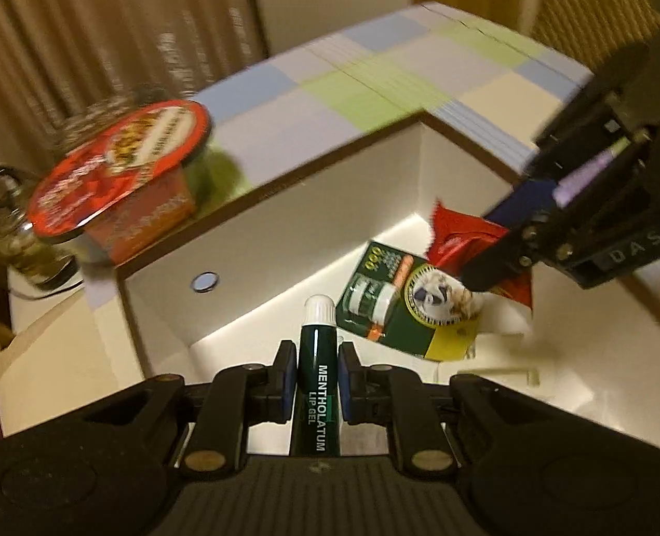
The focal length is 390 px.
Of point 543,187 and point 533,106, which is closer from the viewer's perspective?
point 543,187

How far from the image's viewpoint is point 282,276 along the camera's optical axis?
30.6 cm

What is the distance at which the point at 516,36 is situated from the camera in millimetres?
560

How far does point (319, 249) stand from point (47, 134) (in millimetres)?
1310

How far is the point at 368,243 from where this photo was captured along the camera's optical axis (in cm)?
34.0

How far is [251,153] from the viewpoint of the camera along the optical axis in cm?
43.0

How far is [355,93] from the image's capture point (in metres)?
0.48

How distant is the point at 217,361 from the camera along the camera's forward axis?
0.956 ft

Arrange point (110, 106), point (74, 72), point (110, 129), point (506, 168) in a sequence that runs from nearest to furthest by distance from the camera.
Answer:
point (506, 168) → point (110, 129) → point (110, 106) → point (74, 72)

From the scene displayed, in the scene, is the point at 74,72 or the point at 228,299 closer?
the point at 228,299

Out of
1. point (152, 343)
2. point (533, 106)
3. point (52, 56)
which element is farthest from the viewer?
point (52, 56)

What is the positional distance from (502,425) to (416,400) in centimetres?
2.2

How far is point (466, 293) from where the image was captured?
0.985 feet

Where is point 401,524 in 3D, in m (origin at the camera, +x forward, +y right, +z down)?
(0.046, 0.010, 0.037)

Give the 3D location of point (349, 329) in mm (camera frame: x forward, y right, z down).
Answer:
(294, 15, 47)

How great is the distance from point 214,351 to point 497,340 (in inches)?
8.40

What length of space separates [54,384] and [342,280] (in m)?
0.62

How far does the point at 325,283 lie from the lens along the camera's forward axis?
323 mm

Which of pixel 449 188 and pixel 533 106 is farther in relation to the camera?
pixel 533 106

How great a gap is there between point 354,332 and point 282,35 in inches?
51.84

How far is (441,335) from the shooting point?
28.3 cm

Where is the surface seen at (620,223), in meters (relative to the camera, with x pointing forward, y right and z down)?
(0.099, 0.094, -0.013)

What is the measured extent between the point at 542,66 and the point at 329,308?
0.59 metres
